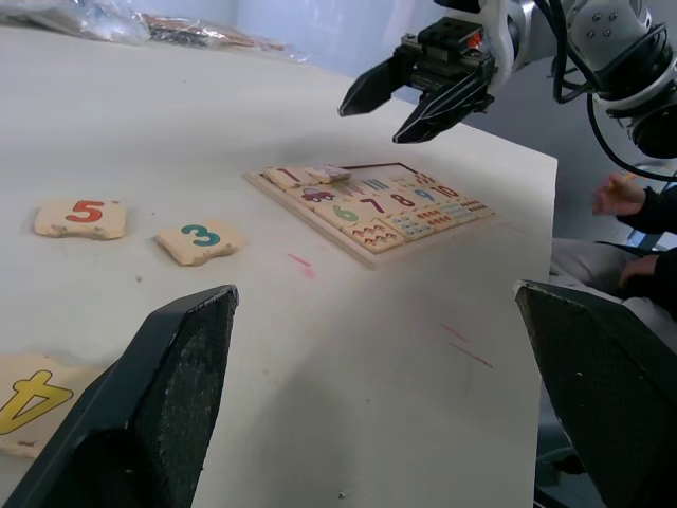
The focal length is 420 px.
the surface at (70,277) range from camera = 0.163 metres
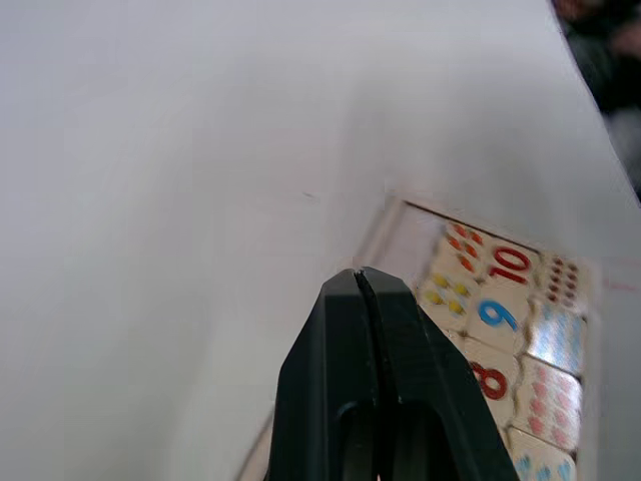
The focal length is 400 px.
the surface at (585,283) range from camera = 0.222 metres
